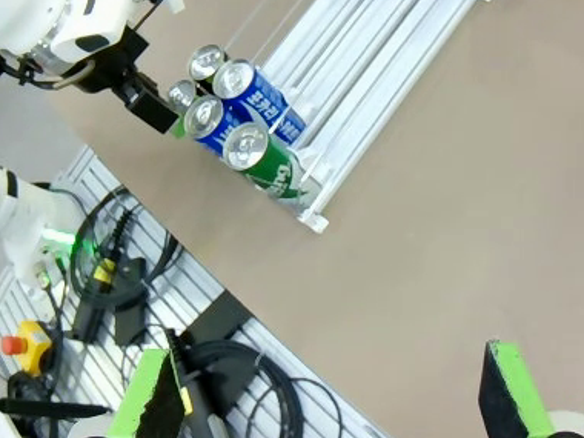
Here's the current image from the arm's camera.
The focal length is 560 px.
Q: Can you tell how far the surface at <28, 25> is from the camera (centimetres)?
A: ~44.9 cm
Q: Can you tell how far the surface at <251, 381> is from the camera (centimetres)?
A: ~79.6 cm
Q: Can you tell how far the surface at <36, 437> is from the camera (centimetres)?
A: ~95.9 cm
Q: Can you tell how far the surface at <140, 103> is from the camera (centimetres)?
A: ~55.5 cm
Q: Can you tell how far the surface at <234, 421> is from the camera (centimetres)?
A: ~79.1 cm
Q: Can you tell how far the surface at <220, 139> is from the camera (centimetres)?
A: ~60.3 cm
